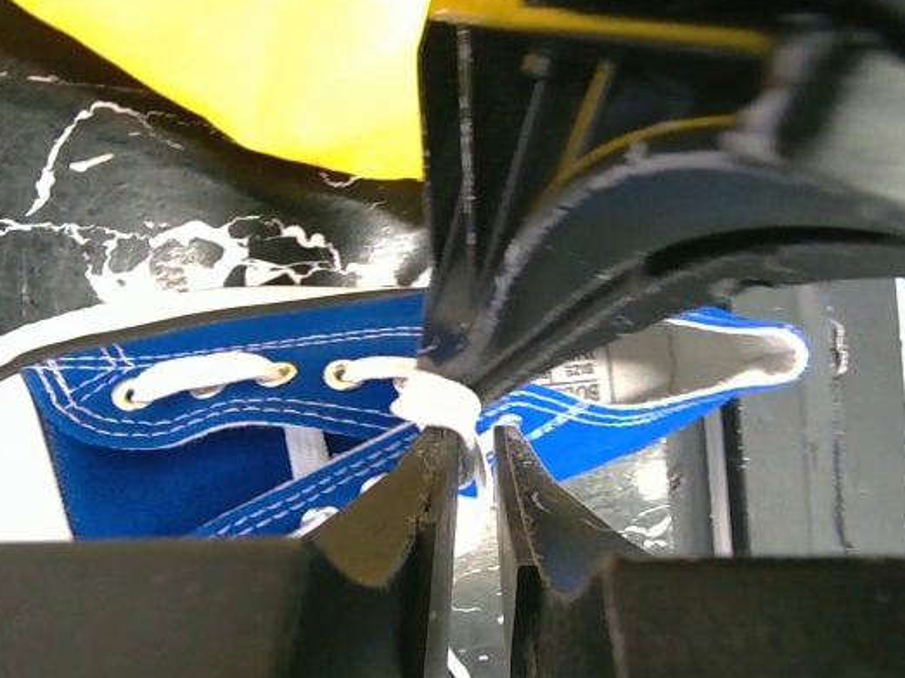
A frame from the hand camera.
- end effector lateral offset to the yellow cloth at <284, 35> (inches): left 2.2
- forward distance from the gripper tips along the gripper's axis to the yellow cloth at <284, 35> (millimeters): 111
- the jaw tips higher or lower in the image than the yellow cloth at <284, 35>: lower
